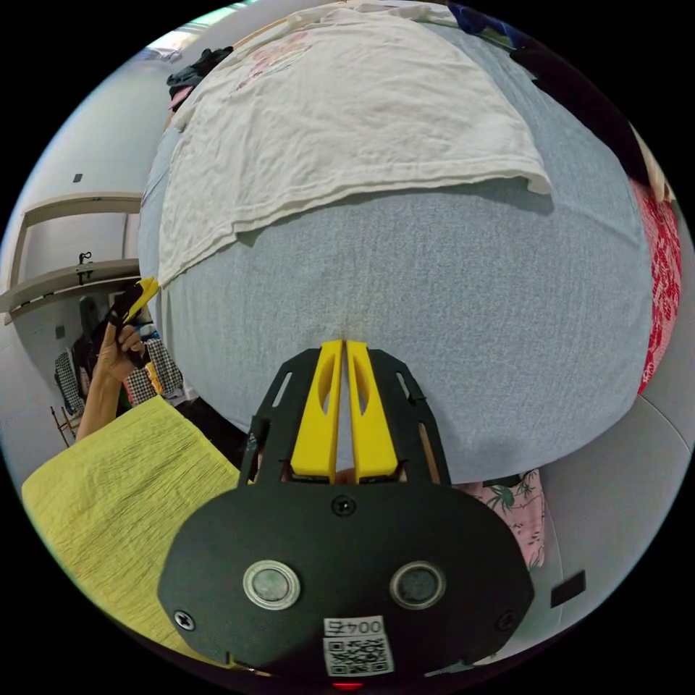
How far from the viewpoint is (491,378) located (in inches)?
10.47

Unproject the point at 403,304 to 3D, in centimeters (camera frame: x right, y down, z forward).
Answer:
(8.8, -7.5, 29.1)

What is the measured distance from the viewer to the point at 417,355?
0.995 ft

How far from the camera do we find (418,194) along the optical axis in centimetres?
23.4

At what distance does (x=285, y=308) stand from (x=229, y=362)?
0.828 feet

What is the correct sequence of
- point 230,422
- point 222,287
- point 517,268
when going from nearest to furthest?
point 517,268, point 222,287, point 230,422

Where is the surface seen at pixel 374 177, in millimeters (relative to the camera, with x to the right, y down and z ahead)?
(47, -280, 245)

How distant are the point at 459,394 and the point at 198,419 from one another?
2.318 ft

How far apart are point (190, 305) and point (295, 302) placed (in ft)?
1.352

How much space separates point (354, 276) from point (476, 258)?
0.616 ft

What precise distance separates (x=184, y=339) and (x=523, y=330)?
88.5 cm

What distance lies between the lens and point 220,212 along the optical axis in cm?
36.7

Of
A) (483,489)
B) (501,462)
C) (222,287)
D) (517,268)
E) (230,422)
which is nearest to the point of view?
(517,268)

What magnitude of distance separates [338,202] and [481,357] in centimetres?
33.7

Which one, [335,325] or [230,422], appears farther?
[230,422]

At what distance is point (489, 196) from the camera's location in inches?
7.64

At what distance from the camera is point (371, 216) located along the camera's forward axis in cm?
26.9

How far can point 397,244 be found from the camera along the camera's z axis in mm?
269

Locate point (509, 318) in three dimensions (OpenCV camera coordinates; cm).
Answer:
(24.1, -5.3, 23.5)

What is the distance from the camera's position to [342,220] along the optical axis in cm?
28.7

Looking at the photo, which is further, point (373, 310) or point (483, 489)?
point (483, 489)

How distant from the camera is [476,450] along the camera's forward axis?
0.984ft

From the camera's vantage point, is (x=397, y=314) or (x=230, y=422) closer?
(x=397, y=314)
